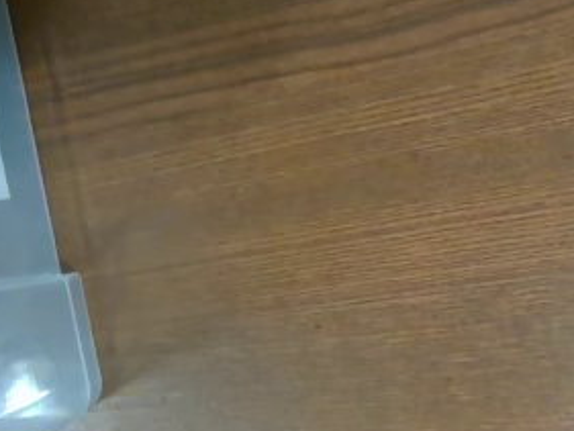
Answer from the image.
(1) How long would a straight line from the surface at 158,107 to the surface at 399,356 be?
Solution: That's roughly 0.158 m.
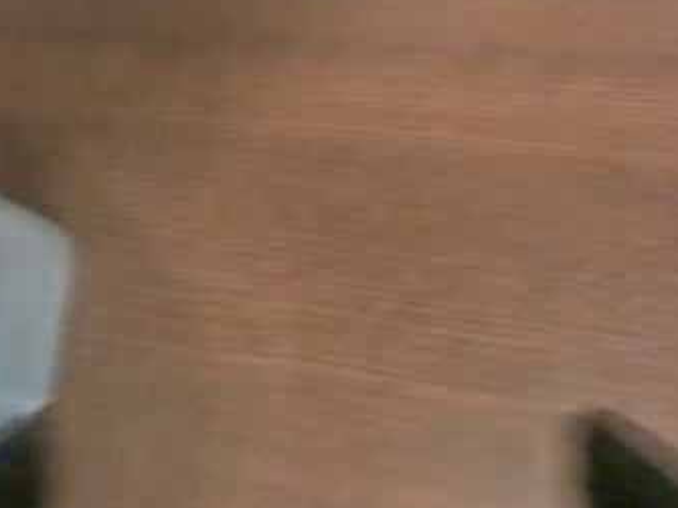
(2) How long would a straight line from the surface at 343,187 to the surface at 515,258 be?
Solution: That's roughly 0.070 m.
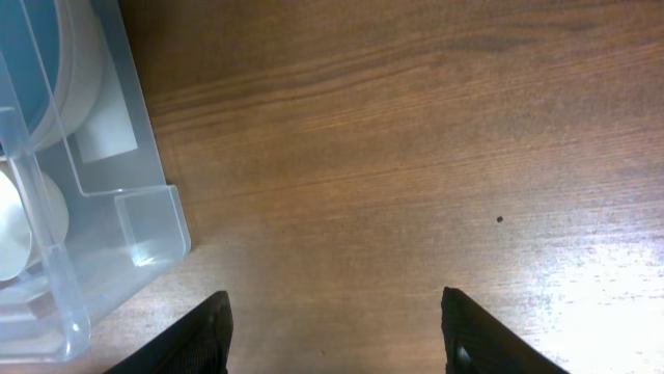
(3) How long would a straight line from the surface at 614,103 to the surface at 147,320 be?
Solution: That's roughly 0.456 m.
